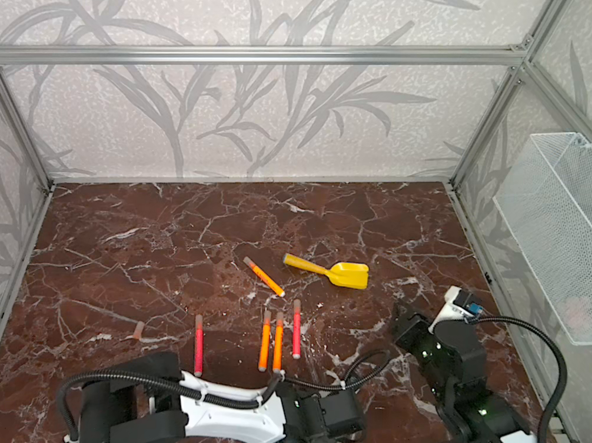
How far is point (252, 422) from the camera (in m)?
0.539
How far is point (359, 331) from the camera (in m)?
0.950
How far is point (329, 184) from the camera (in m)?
1.238
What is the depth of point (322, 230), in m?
1.133
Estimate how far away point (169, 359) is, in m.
0.482
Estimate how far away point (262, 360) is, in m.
0.894
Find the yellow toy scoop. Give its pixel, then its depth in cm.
(346, 274), 103.5 cm
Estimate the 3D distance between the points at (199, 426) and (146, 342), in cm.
48.7
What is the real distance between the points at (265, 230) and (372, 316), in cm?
33.5
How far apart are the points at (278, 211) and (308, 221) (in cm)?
8.5
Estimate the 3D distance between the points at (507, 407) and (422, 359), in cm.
13.2
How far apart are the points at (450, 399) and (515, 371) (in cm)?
39.0
